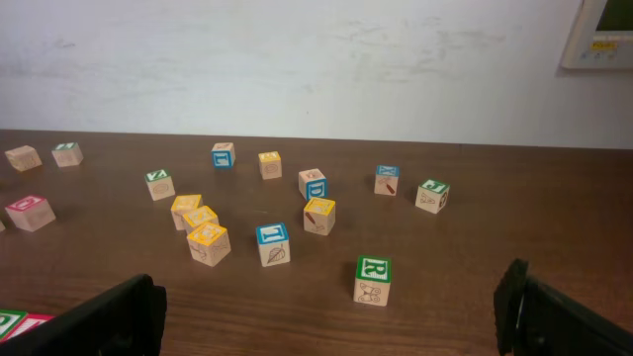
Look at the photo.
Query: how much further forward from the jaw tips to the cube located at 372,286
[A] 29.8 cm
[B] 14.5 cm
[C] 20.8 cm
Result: B
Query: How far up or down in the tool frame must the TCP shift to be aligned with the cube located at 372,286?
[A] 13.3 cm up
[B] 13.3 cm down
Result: B
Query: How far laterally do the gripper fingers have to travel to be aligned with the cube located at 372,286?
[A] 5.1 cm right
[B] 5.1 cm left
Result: A
